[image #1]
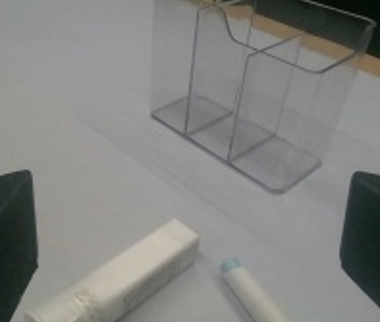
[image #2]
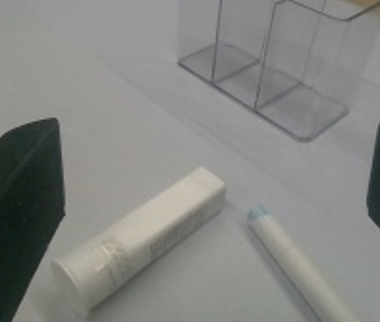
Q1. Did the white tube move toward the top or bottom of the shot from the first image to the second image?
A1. top

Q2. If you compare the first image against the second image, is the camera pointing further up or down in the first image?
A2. up

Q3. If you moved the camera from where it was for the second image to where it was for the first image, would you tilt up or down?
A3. up

